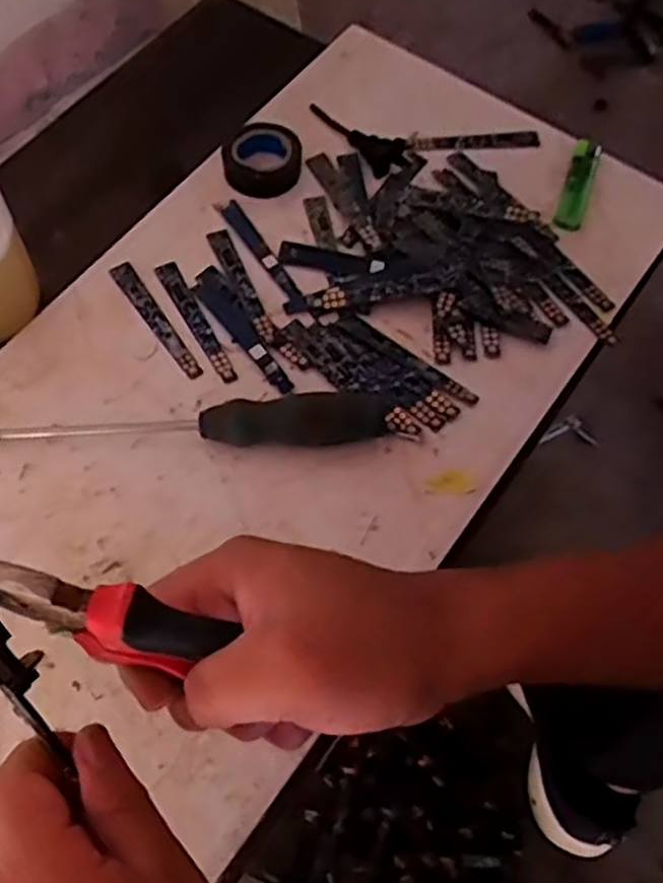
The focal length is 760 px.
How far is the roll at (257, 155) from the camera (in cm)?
53.7
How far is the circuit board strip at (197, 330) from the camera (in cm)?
49.4
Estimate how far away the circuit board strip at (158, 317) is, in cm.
49.3
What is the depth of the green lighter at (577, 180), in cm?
54.4
